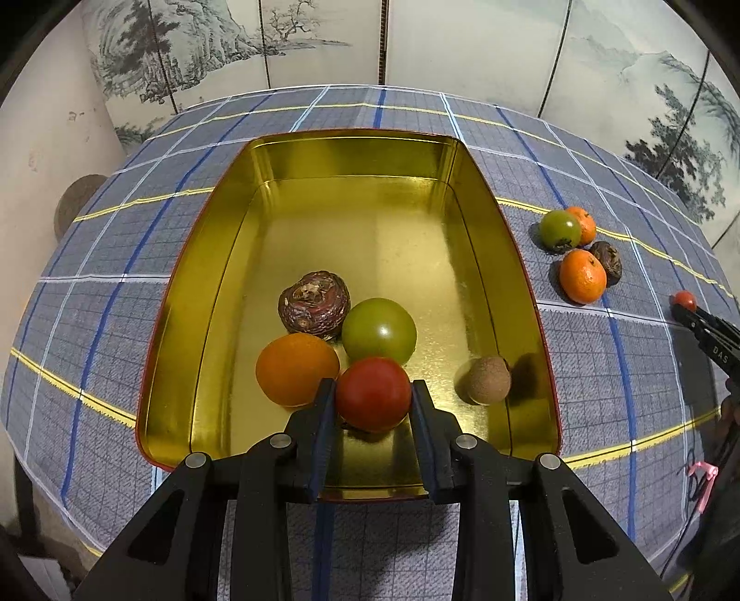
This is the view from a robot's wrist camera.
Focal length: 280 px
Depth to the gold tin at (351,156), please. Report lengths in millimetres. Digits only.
210
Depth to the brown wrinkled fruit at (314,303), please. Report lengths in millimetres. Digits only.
139
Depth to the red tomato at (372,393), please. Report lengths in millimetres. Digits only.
100
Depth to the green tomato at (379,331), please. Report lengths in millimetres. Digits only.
124
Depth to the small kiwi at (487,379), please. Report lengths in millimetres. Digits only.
123
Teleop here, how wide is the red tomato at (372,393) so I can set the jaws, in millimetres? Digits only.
28
